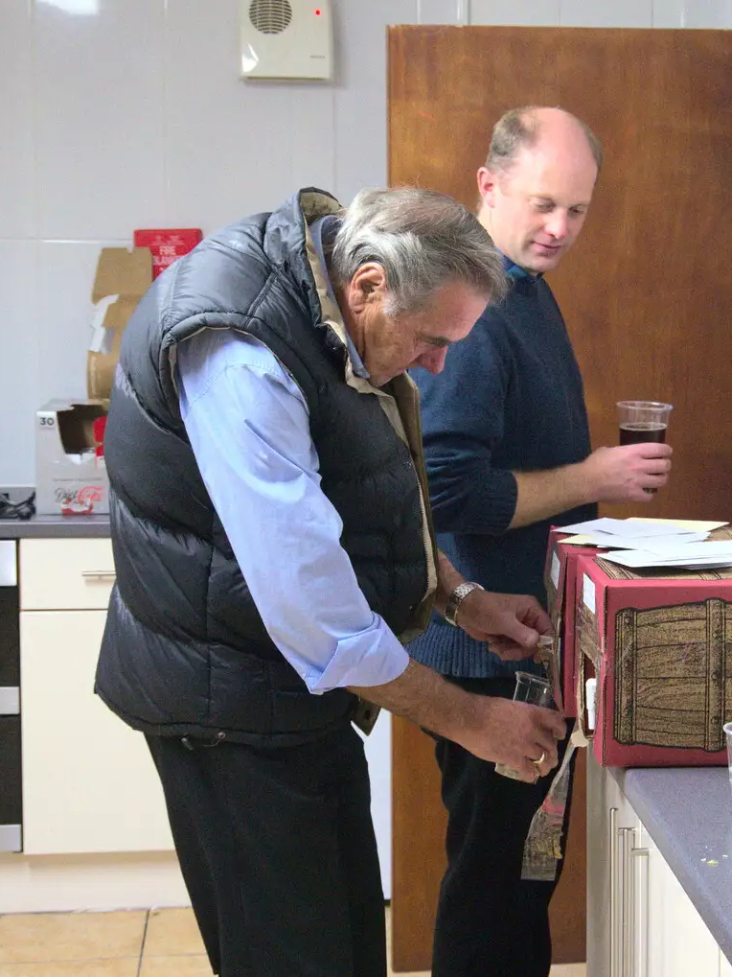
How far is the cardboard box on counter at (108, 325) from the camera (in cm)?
353.7
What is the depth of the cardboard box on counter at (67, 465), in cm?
330.5
